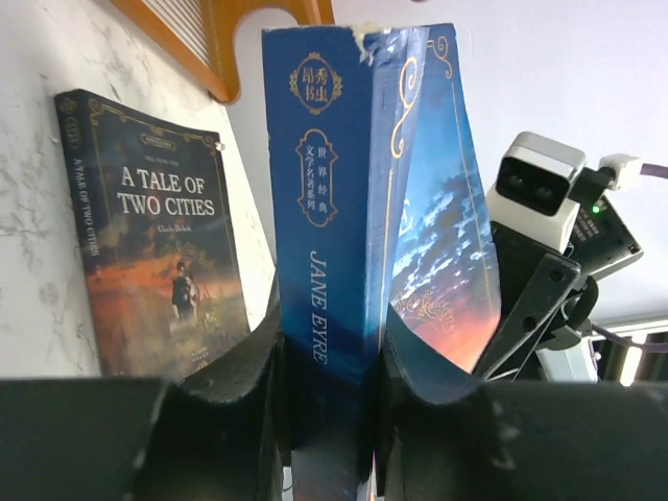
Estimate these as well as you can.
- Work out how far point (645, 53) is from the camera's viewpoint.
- 62.5 cm
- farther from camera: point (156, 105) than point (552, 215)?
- yep
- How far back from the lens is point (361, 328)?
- 8.6 cm
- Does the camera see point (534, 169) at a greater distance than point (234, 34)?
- nope
